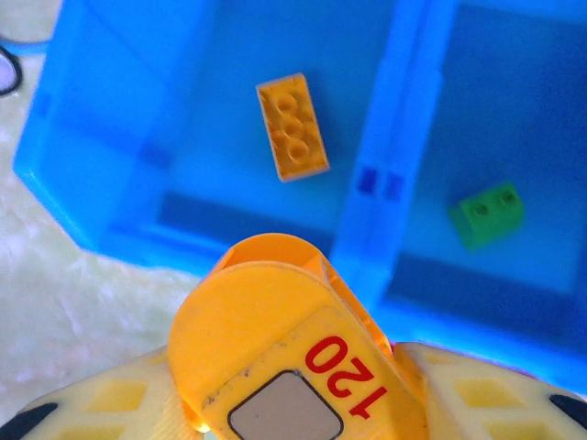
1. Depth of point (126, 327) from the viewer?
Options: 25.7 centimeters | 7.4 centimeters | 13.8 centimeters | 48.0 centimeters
25.7 centimeters
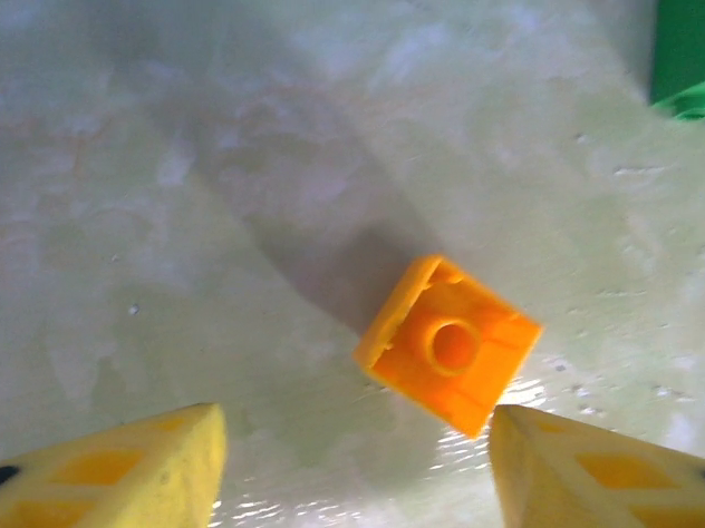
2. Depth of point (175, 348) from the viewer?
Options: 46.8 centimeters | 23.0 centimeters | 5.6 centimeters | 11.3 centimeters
11.3 centimeters
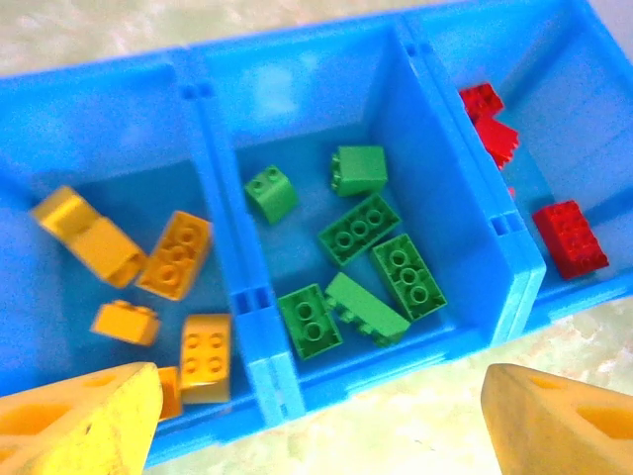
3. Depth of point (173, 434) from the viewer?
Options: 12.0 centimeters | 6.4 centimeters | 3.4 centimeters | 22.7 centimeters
22.7 centimeters
